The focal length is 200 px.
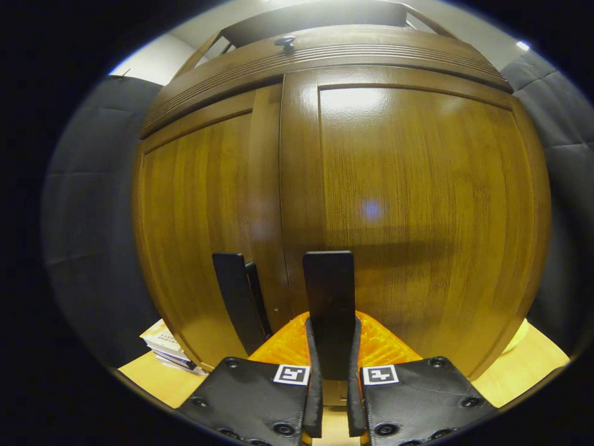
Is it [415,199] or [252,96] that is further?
[252,96]

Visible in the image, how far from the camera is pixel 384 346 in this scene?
7.5 centimetres

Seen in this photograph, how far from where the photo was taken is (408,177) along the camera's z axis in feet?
0.42

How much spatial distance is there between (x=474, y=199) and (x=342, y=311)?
14.2cm

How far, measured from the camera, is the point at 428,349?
13.4 centimetres

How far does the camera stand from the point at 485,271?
11.0 centimetres

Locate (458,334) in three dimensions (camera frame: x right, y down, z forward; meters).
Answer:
(0.157, 0.132, 0.122)

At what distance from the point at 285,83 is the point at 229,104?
6.6 centimetres

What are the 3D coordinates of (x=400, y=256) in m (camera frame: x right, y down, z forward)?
(0.078, 0.029, 0.135)

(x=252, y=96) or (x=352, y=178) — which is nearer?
(x=352, y=178)

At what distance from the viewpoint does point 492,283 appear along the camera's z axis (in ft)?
0.35

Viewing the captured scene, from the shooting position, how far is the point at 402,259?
0.441 feet

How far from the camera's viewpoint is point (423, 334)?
0.440 ft

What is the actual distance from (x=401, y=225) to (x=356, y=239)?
0.120 ft

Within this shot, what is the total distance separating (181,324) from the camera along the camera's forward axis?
0.23m

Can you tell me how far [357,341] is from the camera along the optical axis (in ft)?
0.28

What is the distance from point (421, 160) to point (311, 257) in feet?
0.38

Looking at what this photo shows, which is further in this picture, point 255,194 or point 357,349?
point 255,194

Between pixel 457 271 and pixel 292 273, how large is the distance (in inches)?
5.57

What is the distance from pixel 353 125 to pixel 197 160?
0.16m

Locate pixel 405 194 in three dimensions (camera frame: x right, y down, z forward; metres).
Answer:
(0.079, -0.024, 0.129)
